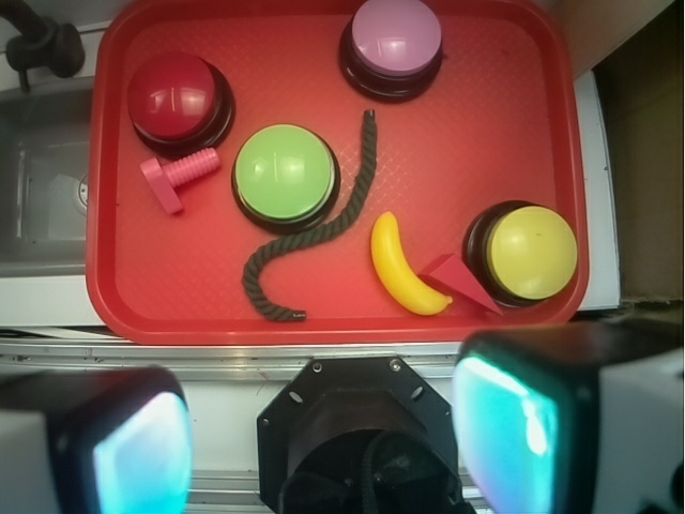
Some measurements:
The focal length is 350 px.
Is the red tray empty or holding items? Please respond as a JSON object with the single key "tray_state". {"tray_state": "holding items"}
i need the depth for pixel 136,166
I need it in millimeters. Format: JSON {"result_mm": 290}
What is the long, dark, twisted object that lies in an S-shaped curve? A dark green rope
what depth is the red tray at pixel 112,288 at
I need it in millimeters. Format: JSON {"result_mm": 285}
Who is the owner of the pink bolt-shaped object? Cannot be determined from the photo
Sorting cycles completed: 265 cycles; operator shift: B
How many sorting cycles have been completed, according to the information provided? A total of 265 cycles have been completed.
